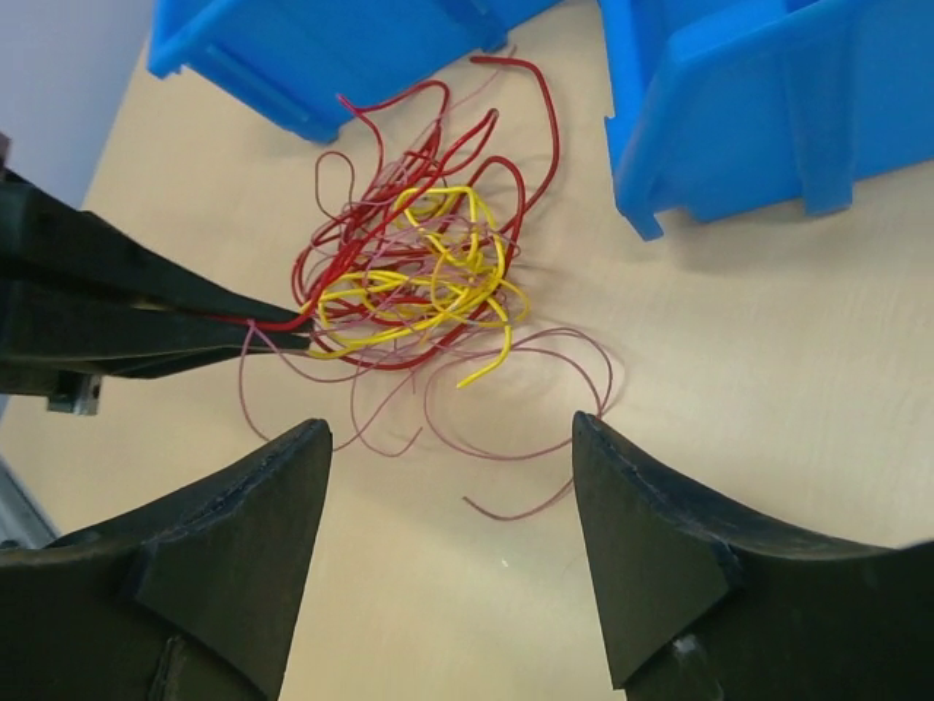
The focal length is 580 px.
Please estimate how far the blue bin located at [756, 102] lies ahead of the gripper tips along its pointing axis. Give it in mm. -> 79 mm forward.
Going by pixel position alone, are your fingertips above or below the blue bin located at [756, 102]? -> The fingertips appear below the blue bin located at [756, 102] in the image.
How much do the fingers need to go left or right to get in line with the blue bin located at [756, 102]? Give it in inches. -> Probably 3.5 in to the right.
